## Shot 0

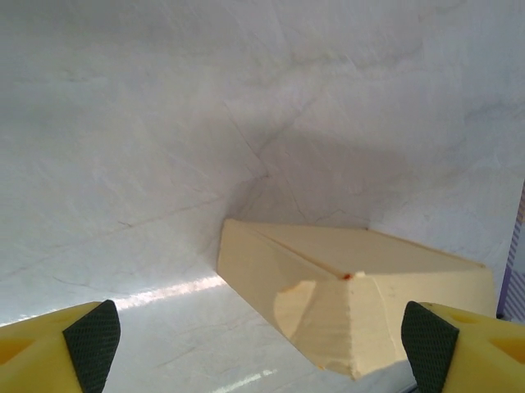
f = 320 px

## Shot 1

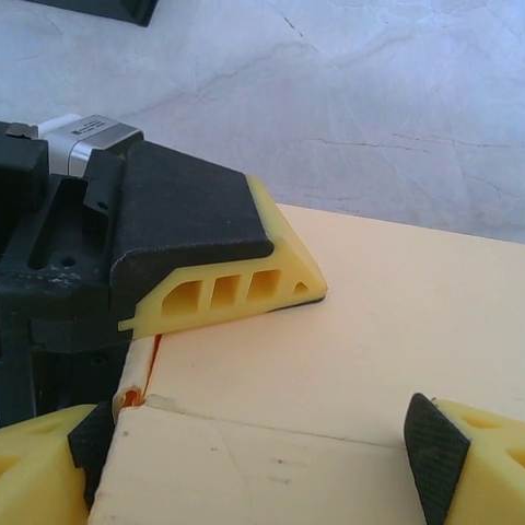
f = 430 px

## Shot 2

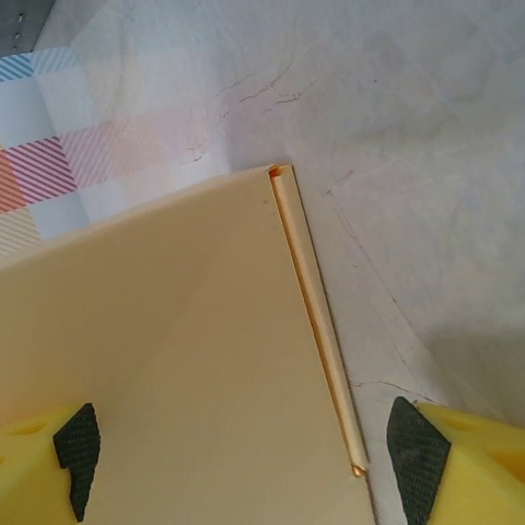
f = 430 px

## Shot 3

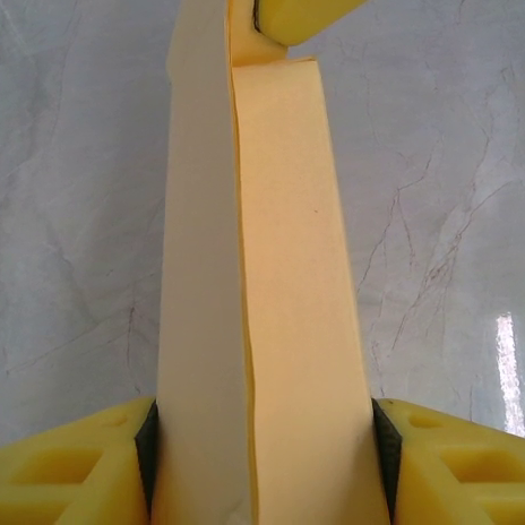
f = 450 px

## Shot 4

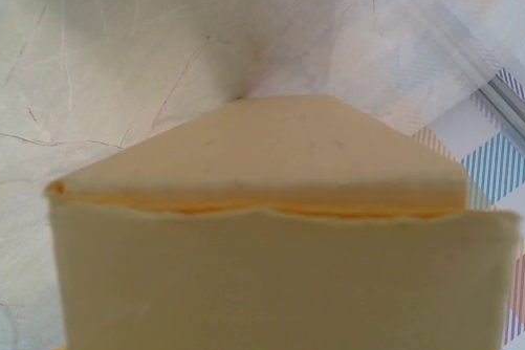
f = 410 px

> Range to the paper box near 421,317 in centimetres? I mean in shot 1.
Approximately 12.8 cm.
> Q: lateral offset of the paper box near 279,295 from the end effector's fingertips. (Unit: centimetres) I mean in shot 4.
Approximately 0.1 cm to the right.
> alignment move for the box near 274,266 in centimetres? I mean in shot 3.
Adjust 0.1 cm to the right and 3.1 cm up.
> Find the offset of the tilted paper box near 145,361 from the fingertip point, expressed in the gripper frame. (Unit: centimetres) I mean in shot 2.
2.4 cm to the left, 0.4 cm up and 1.7 cm forward to reach the tilted paper box near 145,361.
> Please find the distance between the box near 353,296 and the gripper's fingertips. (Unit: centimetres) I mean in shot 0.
5.6 cm in a straight line.
